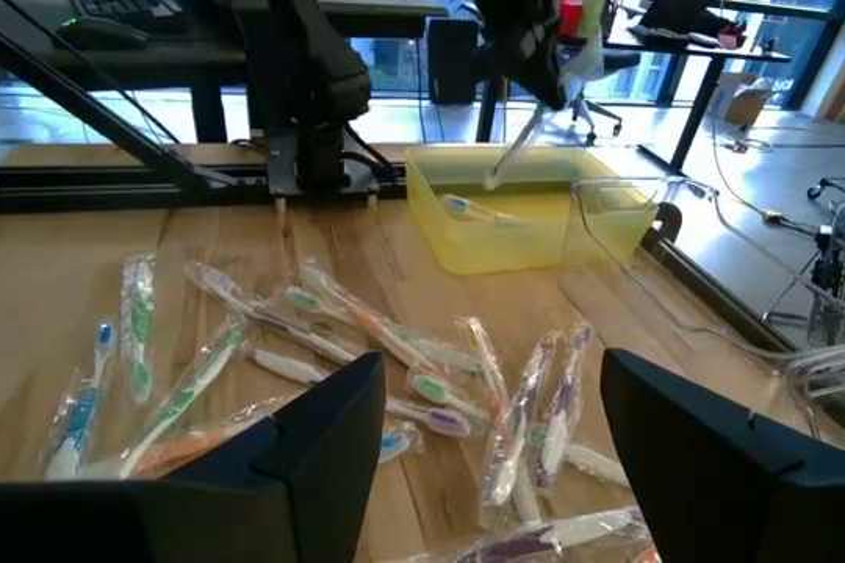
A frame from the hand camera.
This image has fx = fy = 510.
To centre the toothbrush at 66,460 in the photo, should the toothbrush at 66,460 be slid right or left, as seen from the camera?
Right
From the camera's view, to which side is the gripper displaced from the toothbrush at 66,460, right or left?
Right
